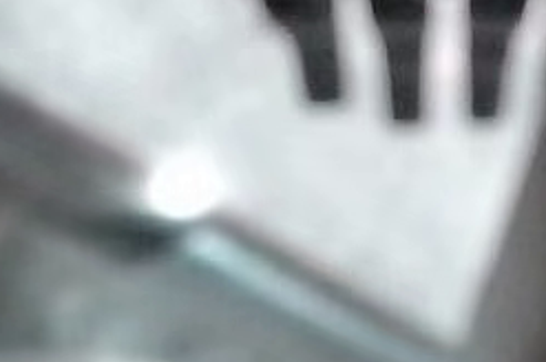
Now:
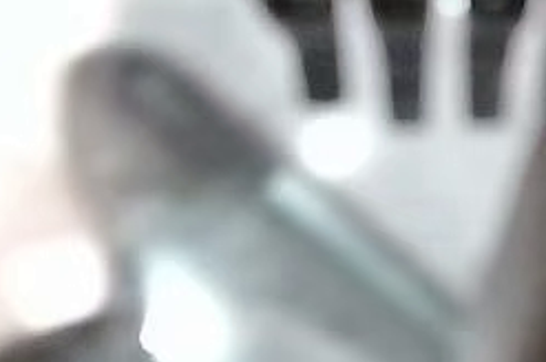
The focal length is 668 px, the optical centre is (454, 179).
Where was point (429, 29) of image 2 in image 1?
on the gripper
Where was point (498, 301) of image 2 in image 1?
on the gripper
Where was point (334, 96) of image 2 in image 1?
on the gripper
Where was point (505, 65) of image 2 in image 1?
on the gripper
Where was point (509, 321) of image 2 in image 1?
on the gripper
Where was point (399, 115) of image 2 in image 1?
on the gripper
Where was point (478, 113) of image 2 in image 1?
on the gripper
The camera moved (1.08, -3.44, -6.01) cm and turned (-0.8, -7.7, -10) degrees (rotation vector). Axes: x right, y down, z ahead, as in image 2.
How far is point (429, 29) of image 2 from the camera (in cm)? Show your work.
In image 1: it moves with the camera, so can't triangulate
Estimated depth ≈ 12.7 cm
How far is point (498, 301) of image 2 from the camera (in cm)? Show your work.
In image 1: it moves with the camera, so can't triangulate
Estimated depth ≈ 8.3 cm
